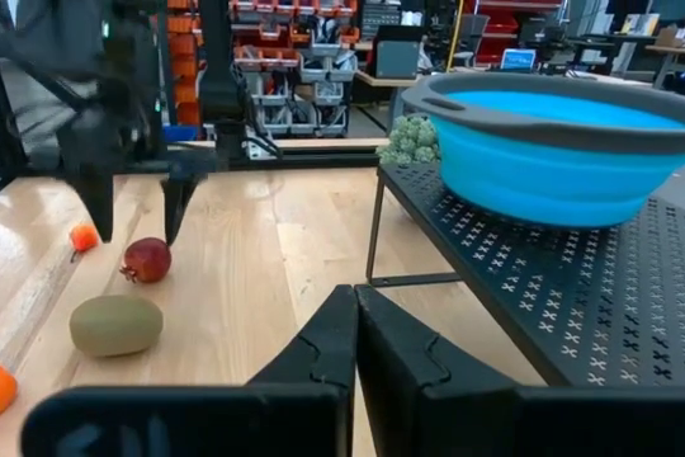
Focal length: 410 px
### Does the olive-tan oval fruit @ column 116, row 321 have a width larger than 6.9 cm?
No.

### Exceeds 2 cm in width: the large red-orange fruit @ column 147, row 255?
Yes.

### how far between the large red-orange fruit @ column 147, row 255 and the olive-tan oval fruit @ column 116, row 321
Round it.
Approximately 11 cm.

